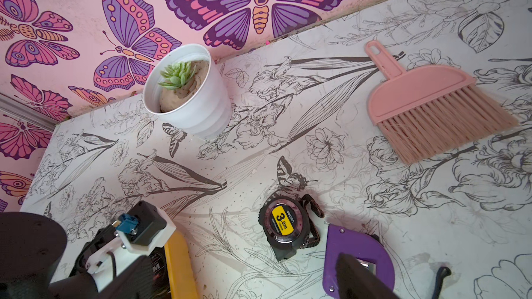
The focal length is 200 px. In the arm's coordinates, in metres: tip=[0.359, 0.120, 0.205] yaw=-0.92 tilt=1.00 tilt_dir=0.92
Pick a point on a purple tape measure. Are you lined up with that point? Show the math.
Purple tape measure: pixel (351, 243)
Going straight down, the gripper lands at: (304, 267)
Error right in the picture ~ 0.058 m
Error up in the picture ~ 0.021 m
Picture right, in the arm's axes = (cos(yaw), sin(yaw)) = (cos(-0.92), sin(-0.92)) = (0.606, -0.796)
Picture up, in the arm's axes = (-sin(yaw), cos(yaw)) = (0.796, 0.606)
Move = error right * picture right + error up * picture up = 0.058 * (0.606, -0.796) + 0.021 * (0.796, 0.606) = (0.052, -0.033) m
Goal = tip + move = (0.359, 0.120) + (0.052, -0.033) = (0.411, 0.087) m
Length of the move = sqrt(0.052**2 + (-0.033)**2) = 0.062 m
Lined up (within 0.02 m)? 0.062 >= 0.02, so no
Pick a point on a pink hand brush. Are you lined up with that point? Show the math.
Pink hand brush: pixel (428, 106)
Going straight down, the gripper lands at: (304, 267)
Error right in the picture ~ 0.181 m
Error up in the picture ~ 0.171 m
Picture right, in the arm's axes = (cos(yaw), sin(yaw)) = (cos(-0.92), sin(-0.92)) = (0.606, -0.796)
Picture up, in the arm's axes = (-sin(yaw), cos(yaw)) = (0.796, 0.606)
Move = error right * picture right + error up * picture up = 0.181 * (0.606, -0.796) + 0.171 * (0.796, 0.606) = (0.246, -0.040) m
Goal = tip + move = (0.359, 0.120) + (0.246, -0.040) = (0.605, 0.080) m
Length of the move = sqrt(0.246**2 + (-0.040)**2) = 0.249 m
Lined up (within 0.02 m)? 0.249 >= 0.02, so no
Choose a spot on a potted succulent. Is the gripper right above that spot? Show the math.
Potted succulent: pixel (184, 85)
Going straight down, the gripper lands at: (304, 267)
Error right in the picture ~ -0.138 m
Error up in the picture ~ 0.235 m
Picture right, in the arm's axes = (cos(yaw), sin(yaw)) = (cos(-0.92), sin(-0.92)) = (0.606, -0.796)
Picture up, in the arm's axes = (-sin(yaw), cos(yaw)) = (0.796, 0.606)
Move = error right * picture right + error up * picture up = -0.138 * (0.606, -0.796) + 0.235 * (0.796, 0.606) = (0.103, 0.252) m
Goal = tip + move = (0.359, 0.120) + (0.103, 0.252) = (0.462, 0.372) m
Length of the move = sqrt(0.103**2 + 0.252**2) = 0.272 m
Lined up (within 0.02 m)? 0.272 >= 0.02, so no
